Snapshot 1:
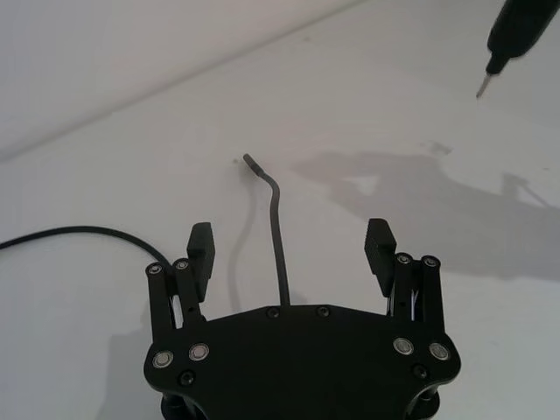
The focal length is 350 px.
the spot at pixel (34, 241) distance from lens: 0.304 metres.
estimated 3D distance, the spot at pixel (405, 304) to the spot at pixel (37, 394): 0.227 metres.
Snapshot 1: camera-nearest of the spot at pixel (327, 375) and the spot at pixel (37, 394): The spot at pixel (327, 375).
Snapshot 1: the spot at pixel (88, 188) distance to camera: 0.349 metres.
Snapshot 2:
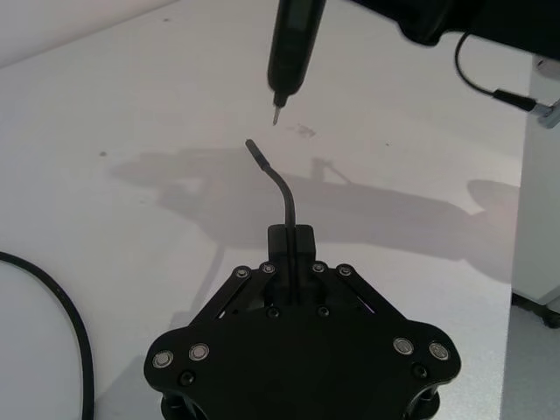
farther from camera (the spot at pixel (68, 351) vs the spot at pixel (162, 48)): The spot at pixel (162, 48).
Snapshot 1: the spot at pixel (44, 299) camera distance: 0.262 metres.
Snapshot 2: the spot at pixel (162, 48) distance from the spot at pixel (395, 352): 0.441 metres.
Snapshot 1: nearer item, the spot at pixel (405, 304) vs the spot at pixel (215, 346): The spot at pixel (215, 346).
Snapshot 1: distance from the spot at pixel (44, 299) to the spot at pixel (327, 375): 0.256 metres.
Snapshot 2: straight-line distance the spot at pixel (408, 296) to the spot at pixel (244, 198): 0.150 metres.
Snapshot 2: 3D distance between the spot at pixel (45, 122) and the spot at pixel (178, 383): 0.303 metres.
